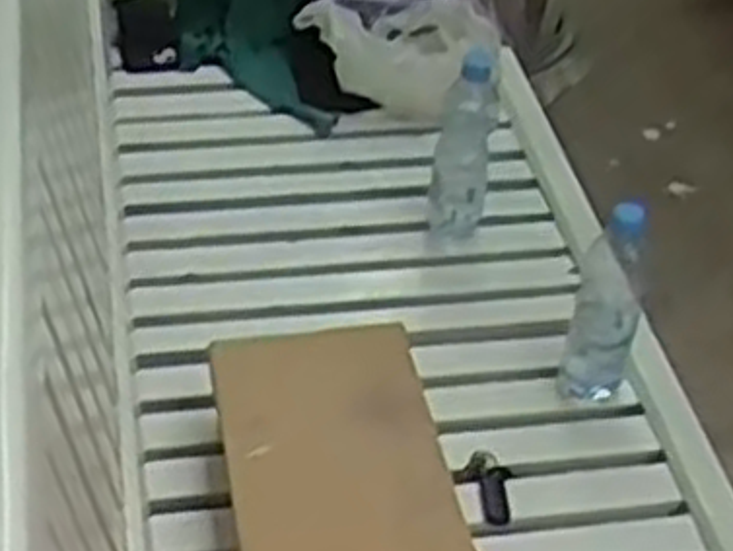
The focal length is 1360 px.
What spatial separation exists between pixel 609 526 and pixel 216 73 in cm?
97.5

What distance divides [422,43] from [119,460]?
1080 millimetres

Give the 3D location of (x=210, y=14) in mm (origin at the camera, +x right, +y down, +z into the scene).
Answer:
(-234, -392, 2062)

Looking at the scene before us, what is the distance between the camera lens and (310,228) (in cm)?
191.0

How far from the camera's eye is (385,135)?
6.340 ft

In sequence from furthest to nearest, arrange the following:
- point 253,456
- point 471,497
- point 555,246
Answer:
point 555,246, point 471,497, point 253,456

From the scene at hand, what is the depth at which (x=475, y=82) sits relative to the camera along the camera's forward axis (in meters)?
1.604

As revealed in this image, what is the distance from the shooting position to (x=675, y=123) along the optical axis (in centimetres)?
272.5

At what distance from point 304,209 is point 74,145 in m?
0.541

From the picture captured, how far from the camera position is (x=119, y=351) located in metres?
1.341

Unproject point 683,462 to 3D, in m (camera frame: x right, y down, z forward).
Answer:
(0.338, 0.199, 1.454)

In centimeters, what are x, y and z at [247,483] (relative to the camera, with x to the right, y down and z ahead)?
(-10.6, 18.7, 122.0)

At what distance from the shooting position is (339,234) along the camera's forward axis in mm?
1873

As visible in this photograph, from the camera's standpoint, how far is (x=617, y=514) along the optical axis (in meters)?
1.406

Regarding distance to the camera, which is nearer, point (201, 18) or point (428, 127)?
point (428, 127)

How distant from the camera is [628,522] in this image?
1394 mm

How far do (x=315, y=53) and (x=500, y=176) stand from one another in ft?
1.077

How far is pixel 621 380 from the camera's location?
1530 mm

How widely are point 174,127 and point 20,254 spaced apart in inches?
46.35

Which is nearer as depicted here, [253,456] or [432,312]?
[253,456]

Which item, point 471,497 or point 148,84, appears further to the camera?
point 148,84

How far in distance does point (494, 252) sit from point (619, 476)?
446 millimetres

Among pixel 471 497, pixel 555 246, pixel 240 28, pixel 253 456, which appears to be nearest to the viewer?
pixel 253 456
